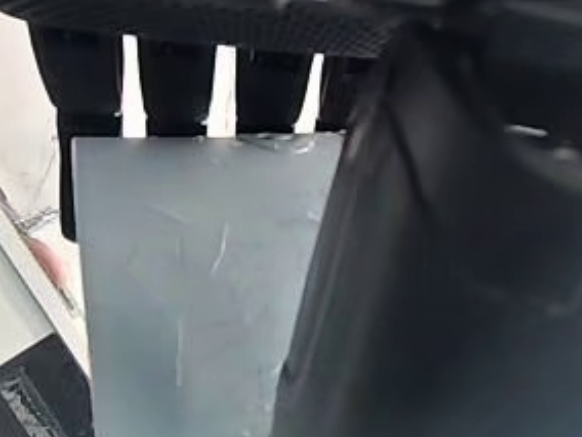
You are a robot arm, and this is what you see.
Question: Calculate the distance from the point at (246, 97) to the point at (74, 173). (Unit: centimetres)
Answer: Somewhere around 3.9 centimetres.

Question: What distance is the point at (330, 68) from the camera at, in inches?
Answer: 5.1 inches from the camera.

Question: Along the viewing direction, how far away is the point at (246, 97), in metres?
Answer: 0.129 metres, roughly.

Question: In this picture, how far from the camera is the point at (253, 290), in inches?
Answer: About 4.3 inches.

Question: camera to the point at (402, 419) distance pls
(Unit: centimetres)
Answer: 6.0 centimetres.

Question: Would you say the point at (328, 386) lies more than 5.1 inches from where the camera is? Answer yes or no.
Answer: No

